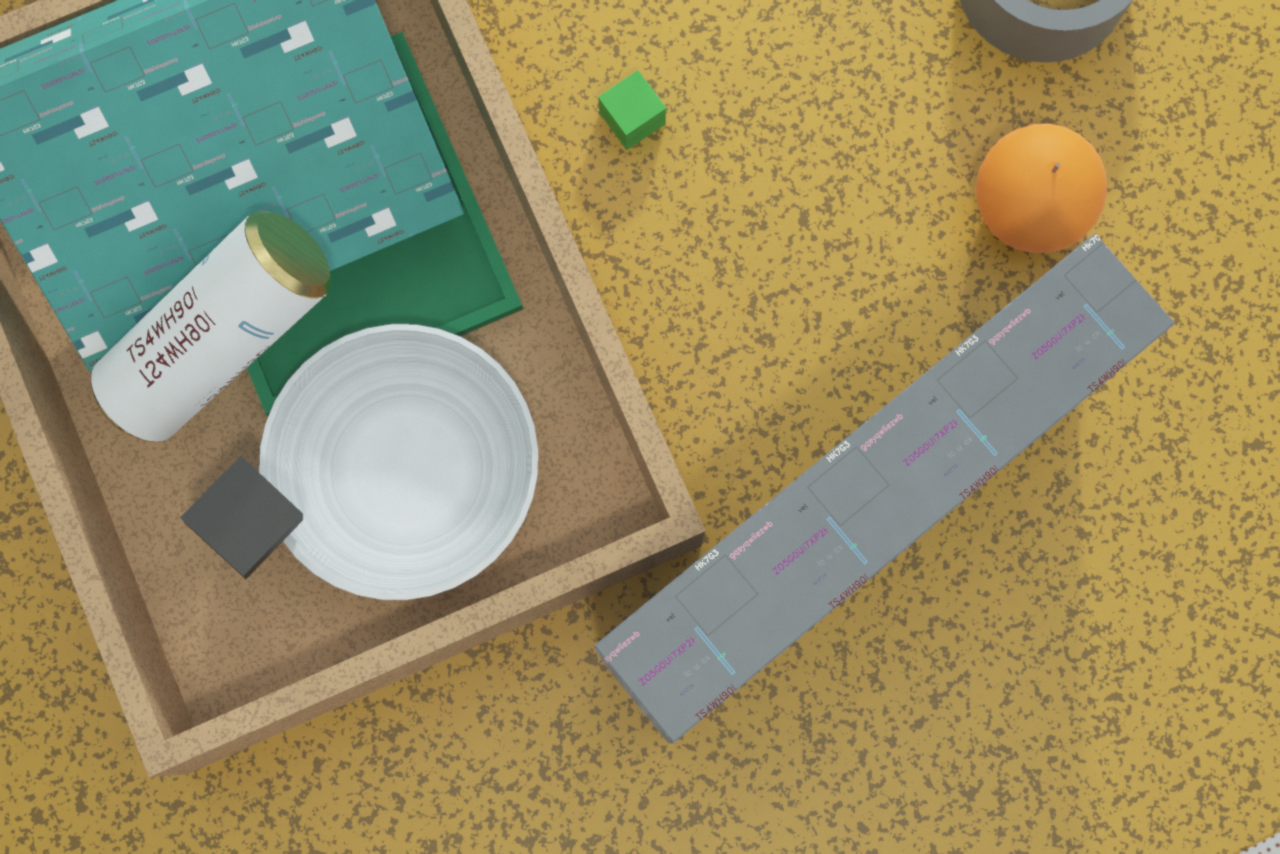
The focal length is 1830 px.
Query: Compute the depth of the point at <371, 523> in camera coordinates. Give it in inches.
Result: about 39.0 inches
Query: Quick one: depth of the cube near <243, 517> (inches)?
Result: about 35.8 inches
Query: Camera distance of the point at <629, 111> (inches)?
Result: about 39.7 inches
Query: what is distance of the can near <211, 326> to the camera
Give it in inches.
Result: about 35.2 inches
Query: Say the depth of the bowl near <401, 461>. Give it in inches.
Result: about 39.2 inches
